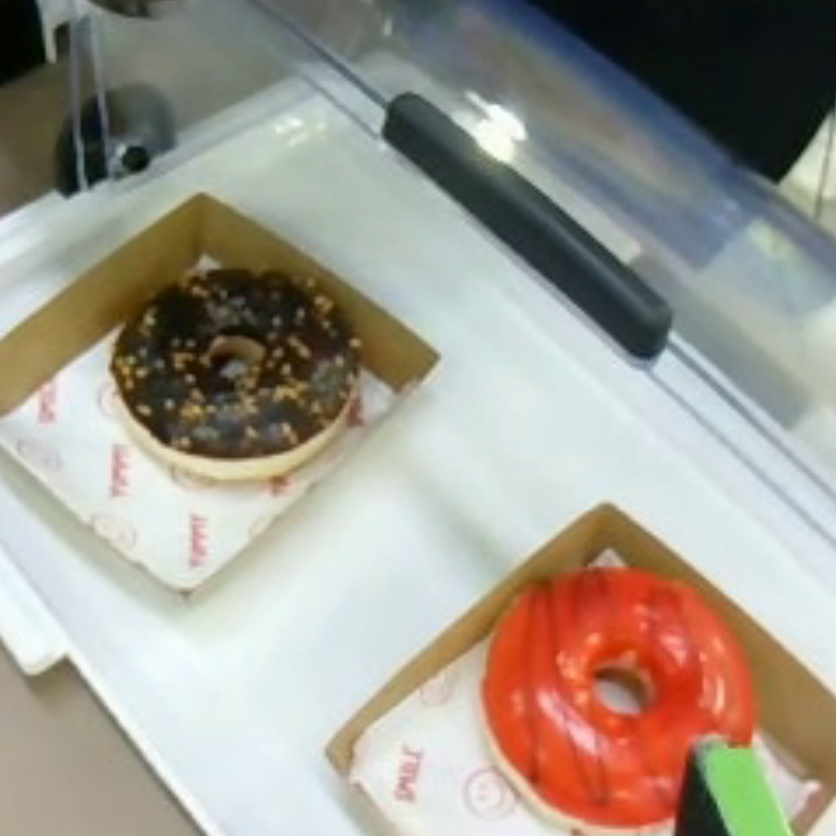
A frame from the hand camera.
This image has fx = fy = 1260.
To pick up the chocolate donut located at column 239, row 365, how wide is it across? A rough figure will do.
I'd say 9 centimeters.
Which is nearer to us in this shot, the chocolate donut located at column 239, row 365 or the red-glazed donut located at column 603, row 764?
The red-glazed donut is nearer.
